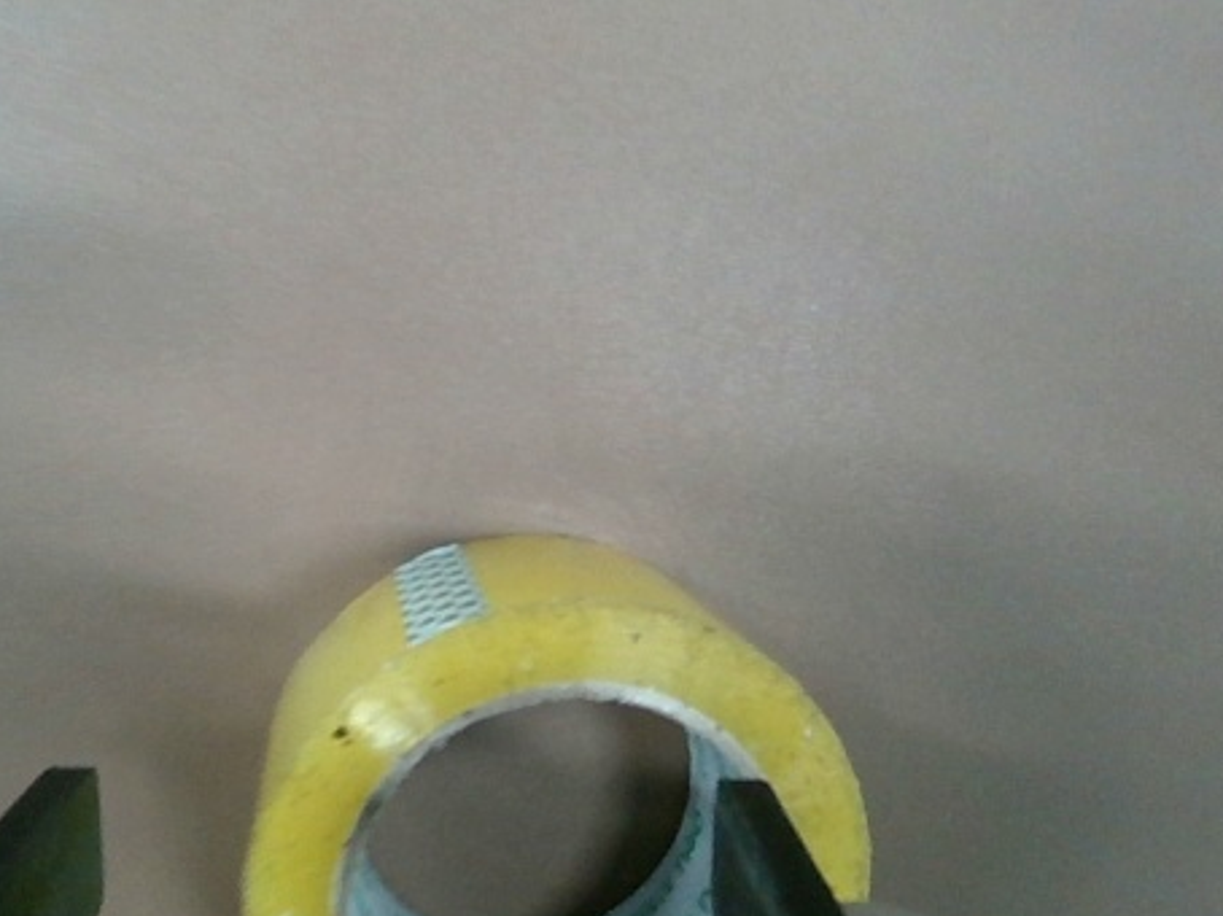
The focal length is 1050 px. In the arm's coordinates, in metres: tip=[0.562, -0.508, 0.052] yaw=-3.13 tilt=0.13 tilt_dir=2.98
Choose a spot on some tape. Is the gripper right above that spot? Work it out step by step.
Tape: at (413, 715)
Spot straight below the gripper: (405, 804)
Error right in the image ~ 0.001 m
Error up in the image ~ 0.016 m
Image right, in the arm's axes = (cos(yaw), sin(yaw)) = (cos(-3.13), sin(-3.13)) = (-1.000, -0.012)
Image up, in the arm's axes = (-sin(yaw), cos(yaw)) = (0.012, -1.000)
Move = error right * image right + error up * image up = 0.001 * (-1.000, -0.012) + 0.016 * (0.012, -1.000) = (-0.001, -0.016) m
Target = tip + move = (0.562, -0.508) + (-0.001, -0.016) = (0.561, -0.524) m
Distance to move = sqrt((-0.001)**2 + (-0.016)**2) = 0.016 m
Lined up (within 0.02 m)? 0.016 < 0.02, so yes
